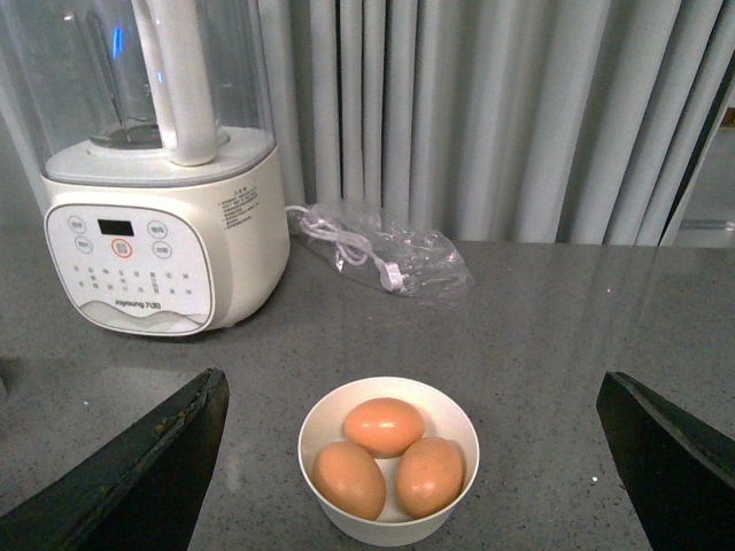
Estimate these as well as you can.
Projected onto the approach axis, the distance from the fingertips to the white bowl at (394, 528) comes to 7.7 centimeters.
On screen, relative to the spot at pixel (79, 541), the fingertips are higher.
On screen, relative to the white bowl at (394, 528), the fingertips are higher.
